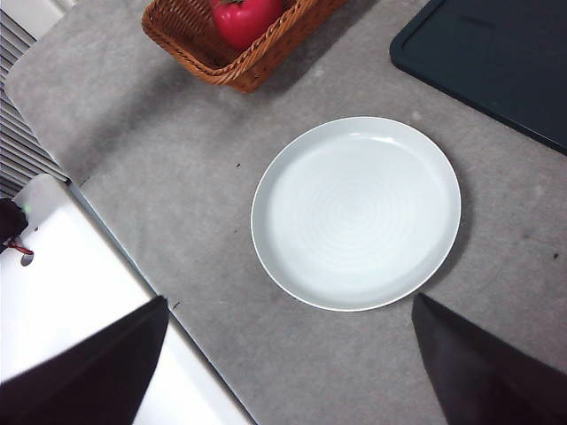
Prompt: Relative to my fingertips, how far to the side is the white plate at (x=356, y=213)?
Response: Compared with the fingertips, the white plate sits off to the side by 0.060 meters right.

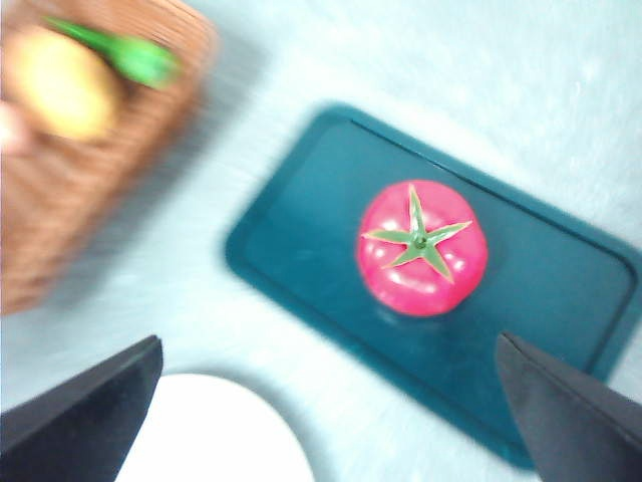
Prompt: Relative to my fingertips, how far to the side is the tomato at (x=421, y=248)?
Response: Compared with the fingertips, the tomato at (x=421, y=248) sits off to the side by 0.051 meters right.

